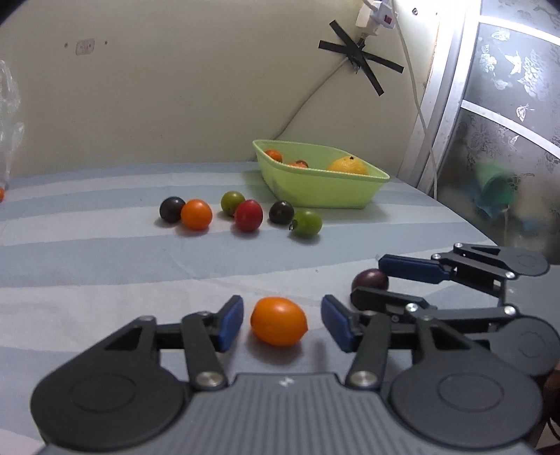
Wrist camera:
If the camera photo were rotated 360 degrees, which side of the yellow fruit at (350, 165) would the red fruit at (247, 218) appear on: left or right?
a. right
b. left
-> b.
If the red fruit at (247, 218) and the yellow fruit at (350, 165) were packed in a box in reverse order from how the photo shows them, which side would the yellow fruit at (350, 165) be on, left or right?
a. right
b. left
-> b.
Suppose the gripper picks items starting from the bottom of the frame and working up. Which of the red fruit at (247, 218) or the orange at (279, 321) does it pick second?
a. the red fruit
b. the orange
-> a.
